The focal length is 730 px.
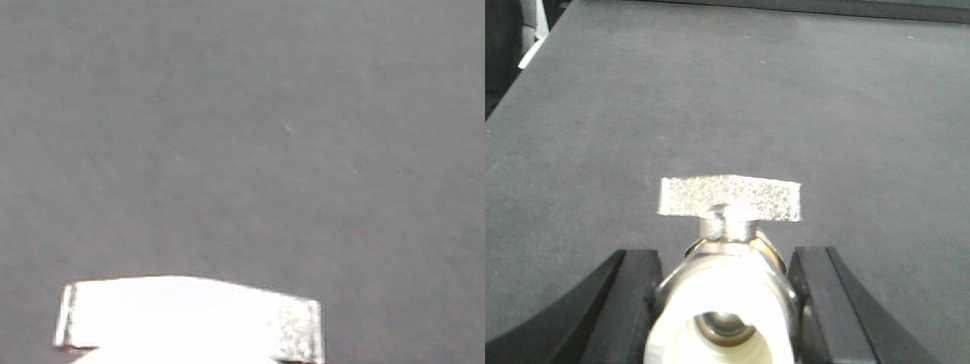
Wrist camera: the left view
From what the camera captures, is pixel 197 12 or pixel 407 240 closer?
pixel 407 240

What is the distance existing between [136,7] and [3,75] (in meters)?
0.123

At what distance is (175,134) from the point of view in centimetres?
50.7

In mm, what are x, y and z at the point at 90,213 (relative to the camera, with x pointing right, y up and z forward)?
(-96, -20, 458)

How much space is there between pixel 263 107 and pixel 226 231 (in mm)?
112

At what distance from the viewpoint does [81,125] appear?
20.08 inches

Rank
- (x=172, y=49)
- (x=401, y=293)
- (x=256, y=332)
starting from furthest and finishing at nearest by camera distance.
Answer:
(x=172, y=49) > (x=401, y=293) > (x=256, y=332)

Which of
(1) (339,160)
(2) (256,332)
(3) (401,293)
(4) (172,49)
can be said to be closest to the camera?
(2) (256,332)

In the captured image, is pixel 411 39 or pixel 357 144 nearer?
pixel 357 144

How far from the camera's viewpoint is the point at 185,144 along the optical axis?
501 mm

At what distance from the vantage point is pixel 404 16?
1.960 ft

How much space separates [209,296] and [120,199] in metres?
0.345

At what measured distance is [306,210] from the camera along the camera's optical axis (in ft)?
1.537

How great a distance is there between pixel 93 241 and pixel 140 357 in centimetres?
35.6

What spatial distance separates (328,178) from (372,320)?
0.352 feet

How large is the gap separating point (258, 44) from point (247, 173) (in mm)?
130

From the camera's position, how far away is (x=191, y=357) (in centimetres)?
10.0

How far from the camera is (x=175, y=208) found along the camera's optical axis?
0.465 m

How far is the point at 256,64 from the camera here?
0.555 metres

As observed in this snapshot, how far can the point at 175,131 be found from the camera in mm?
509

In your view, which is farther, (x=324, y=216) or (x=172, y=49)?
(x=172, y=49)

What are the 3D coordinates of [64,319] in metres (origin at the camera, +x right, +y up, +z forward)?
(-0.036, -0.027, 0.143)

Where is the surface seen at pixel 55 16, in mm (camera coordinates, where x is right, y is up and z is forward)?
(-150, 133, 585)
